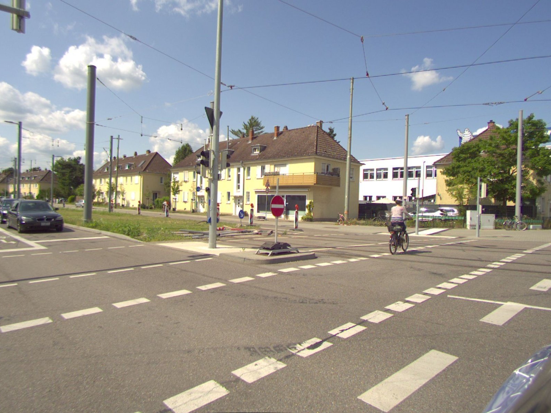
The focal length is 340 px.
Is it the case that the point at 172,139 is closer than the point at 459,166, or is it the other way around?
the point at 172,139

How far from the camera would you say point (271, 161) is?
37730 mm

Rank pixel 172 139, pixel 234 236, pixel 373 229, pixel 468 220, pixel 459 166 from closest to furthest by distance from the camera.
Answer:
pixel 234 236, pixel 172 139, pixel 373 229, pixel 468 220, pixel 459 166

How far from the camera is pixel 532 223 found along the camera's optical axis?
29.3 metres

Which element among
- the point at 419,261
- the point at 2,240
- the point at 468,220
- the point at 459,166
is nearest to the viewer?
the point at 419,261

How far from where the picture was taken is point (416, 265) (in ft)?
29.5

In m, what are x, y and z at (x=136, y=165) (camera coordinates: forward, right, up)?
(63.39, -26.46, 7.57)

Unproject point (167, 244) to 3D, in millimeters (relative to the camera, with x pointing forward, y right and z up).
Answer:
(11628, -3749, -1270)

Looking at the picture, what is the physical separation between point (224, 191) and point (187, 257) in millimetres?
34814

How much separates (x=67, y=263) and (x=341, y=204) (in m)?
31.8

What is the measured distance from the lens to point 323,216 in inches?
1385

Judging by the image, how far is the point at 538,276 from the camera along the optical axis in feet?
26.1

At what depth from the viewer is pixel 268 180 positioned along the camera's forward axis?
32.7m

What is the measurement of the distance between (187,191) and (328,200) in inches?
891

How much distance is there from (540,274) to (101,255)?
1091 cm

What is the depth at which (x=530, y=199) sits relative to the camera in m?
33.3

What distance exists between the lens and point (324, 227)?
82.9 ft

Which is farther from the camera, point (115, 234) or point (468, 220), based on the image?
point (468, 220)

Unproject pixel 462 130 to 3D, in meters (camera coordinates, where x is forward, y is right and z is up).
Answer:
(57.11, 29.83, 11.71)

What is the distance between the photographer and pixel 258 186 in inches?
1539

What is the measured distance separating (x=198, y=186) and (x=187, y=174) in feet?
10.7

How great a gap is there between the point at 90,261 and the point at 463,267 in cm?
927
